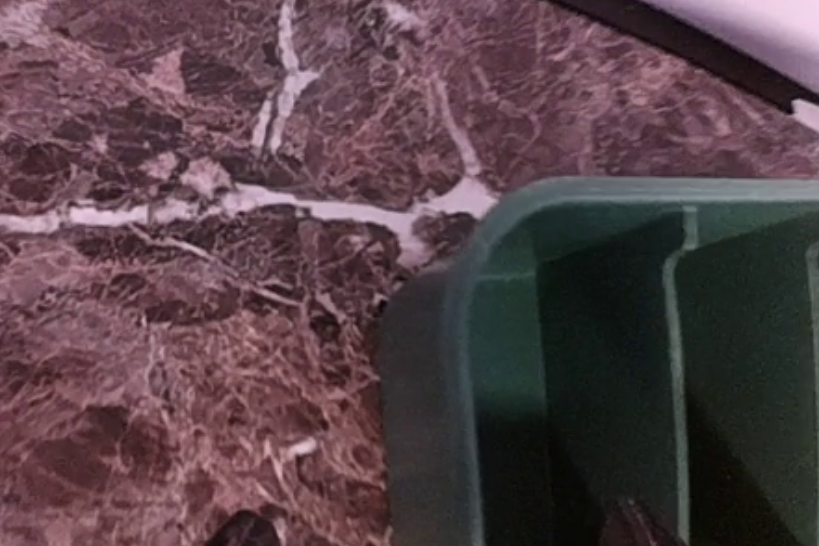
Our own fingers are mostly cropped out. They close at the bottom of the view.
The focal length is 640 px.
Input: The green divided tray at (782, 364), relative to the gripper: left side or right side?
Output: Right.
Input: Project the fingertip-to-green divided tray vector onto the approach axis: how long is it? Round it.
Output: 7 centimetres.
